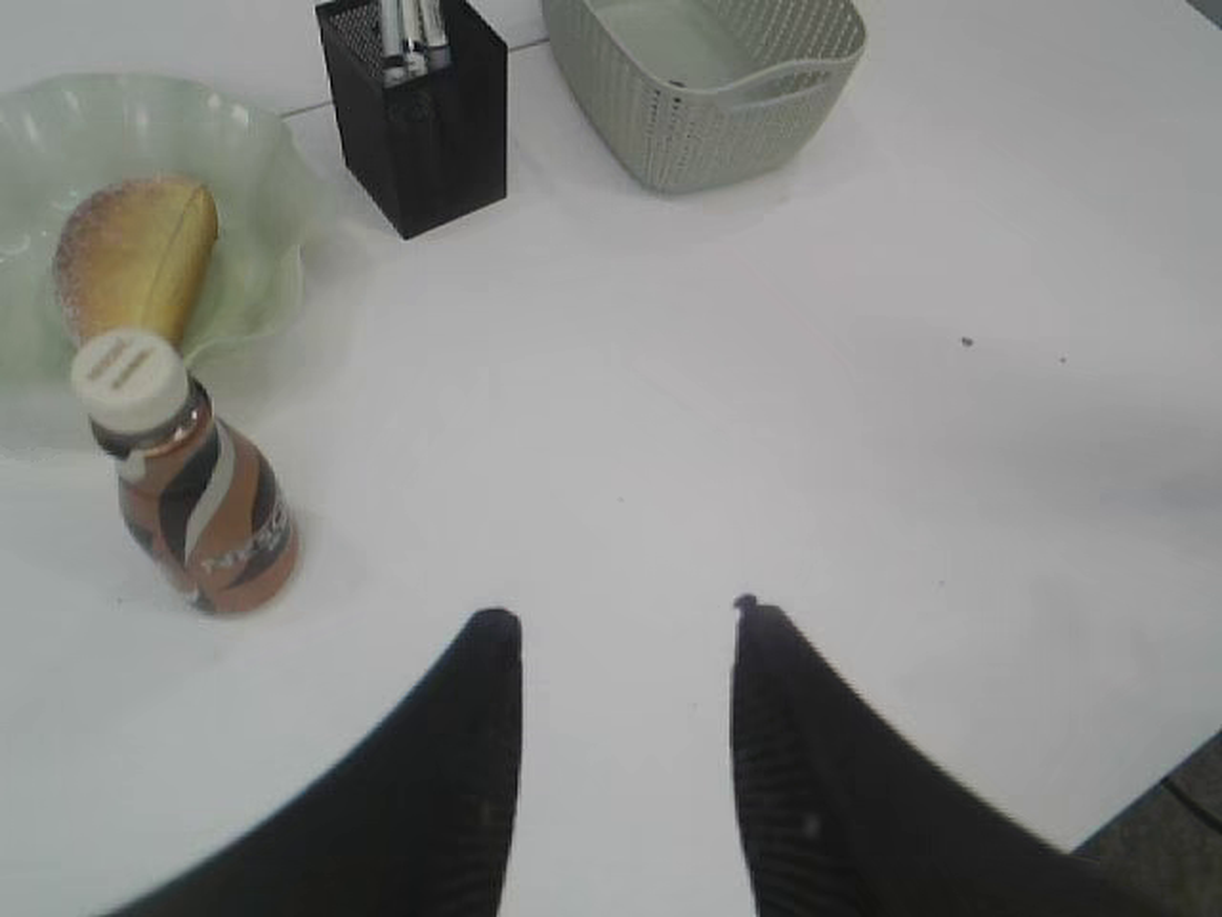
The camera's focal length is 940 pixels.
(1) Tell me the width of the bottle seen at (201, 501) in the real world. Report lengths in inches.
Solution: 2.0
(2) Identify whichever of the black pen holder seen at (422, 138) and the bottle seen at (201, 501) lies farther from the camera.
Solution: black pen holder
